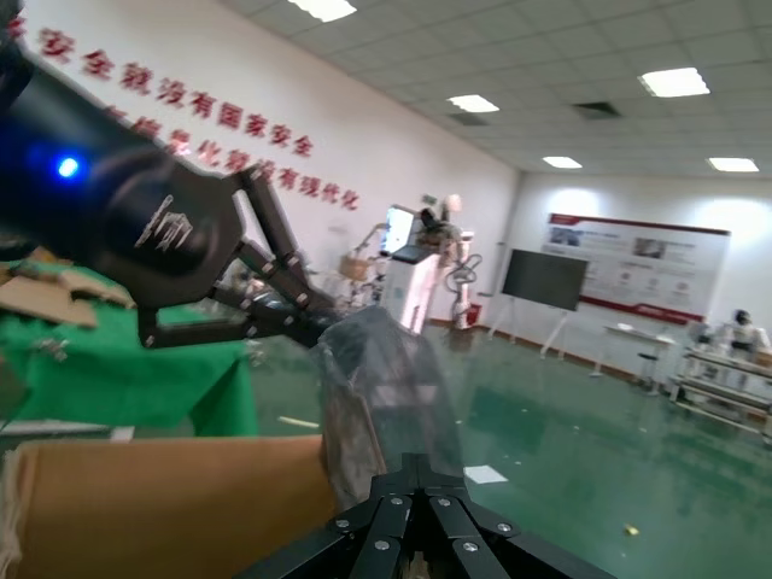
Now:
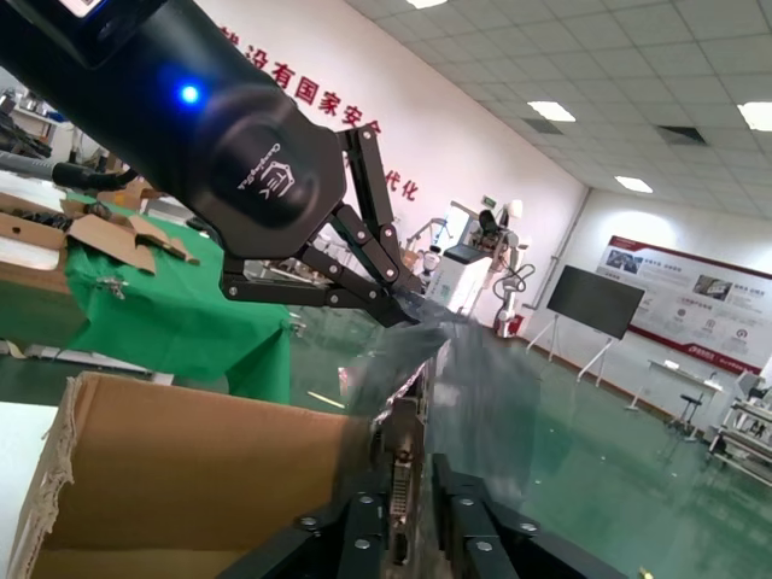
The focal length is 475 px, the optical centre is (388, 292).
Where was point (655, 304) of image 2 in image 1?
[601, 272]
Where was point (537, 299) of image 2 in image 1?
[491, 286]
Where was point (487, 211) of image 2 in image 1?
[427, 209]
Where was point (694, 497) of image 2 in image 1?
[665, 448]
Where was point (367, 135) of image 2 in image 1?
[256, 174]
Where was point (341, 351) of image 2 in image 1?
[307, 371]
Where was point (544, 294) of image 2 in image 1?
[497, 280]
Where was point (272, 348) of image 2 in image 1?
[230, 381]
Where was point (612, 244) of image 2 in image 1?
[552, 222]
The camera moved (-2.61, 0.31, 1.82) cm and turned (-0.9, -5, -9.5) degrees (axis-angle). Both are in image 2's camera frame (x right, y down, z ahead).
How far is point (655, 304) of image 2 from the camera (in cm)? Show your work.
Match in image 1: (601, 272)
Lens distortion: small
Without the rotation = (601, 272) rotated by (0.9, 5, 9.5) degrees = (654, 304)
Shift in x = 654 − 655 = -1 px, too small to triangulate
Estimated depth ≈ 679.5 cm
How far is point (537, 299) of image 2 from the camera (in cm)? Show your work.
Match in image 1: (491, 286)
Lens distortion: small
Without the rotation = (491, 286) rotated by (0.9, 5, 9.5) degrees = (535, 299)
Shift in x = 535 − 537 = -2 px, too small to triangulate
Estimated depth ≈ 794.9 cm
